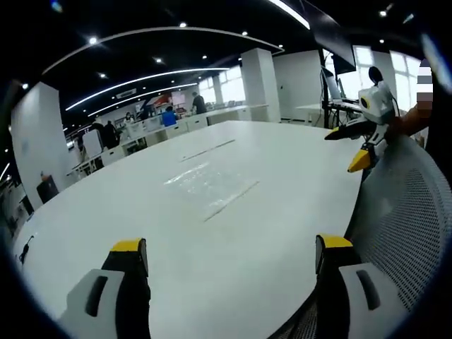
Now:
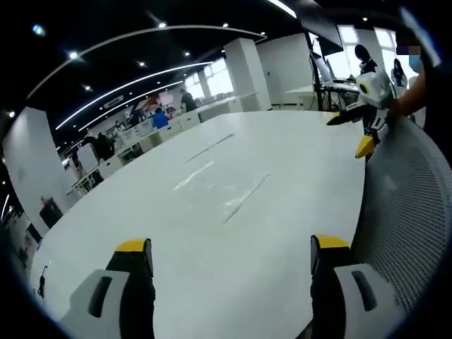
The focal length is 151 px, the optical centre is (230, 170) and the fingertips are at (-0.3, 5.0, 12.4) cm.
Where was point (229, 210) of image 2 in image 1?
[214, 209]
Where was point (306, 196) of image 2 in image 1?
[293, 205]
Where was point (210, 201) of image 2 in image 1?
[198, 199]
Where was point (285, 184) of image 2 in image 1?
[274, 191]
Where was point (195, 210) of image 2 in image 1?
[181, 205]
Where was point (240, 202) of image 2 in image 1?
[225, 203]
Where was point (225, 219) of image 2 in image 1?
[208, 217]
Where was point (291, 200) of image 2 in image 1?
[277, 207]
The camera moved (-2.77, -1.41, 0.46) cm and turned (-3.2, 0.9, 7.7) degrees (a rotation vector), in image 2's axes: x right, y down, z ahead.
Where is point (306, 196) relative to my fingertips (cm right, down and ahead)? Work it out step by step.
Match in image 1: (293, 205)
Lens distortion: too large to triangulate
Depth: about 26.9 cm
Right of the camera: about 15.1 cm
Down from the camera: about 5.2 cm
Offset = (right, down, depth) - fingertips = (15.1, 5.2, 26.9) - (-0.3, 5.0, 12.4) = (15.4, 0.2, 14.5) cm
Between the fingers? no
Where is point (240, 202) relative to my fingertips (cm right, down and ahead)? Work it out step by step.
Match in image 1: (225, 203)
Lens distortion: small
Corrected for the turn = (225, 203) rotated by (3.2, -0.9, -7.7) degrees = (227, 195)
Disparity in x = 227 - 240 = -13 px
Pixels from centre = 227 - 230 = -3 px
Depth = (focal length * move right - pixels from centre * move ahead) / disparity = (151 * (-2.77) - (-3) * 0.46) / (-13) = (-418.27 - (-1.38)) / (-13) = -416.89 / (-13) = 32.1 cm
Right of the camera = (x - centre x) * depth / focal length = (240 - 230) * 32.1 / 151 = 2.1 cm
Down from the camera = (y - centre y) * depth / focal length = (202 - 170) * 32.1 / 151 = 6.8 cm
Offset = (right, down, depth) - fingertips = (2.1, 6.8, 32.1) - (-0.3, 5.0, 12.4) = (2.4, 1.8, 19.7) cm
Between the fingers? no
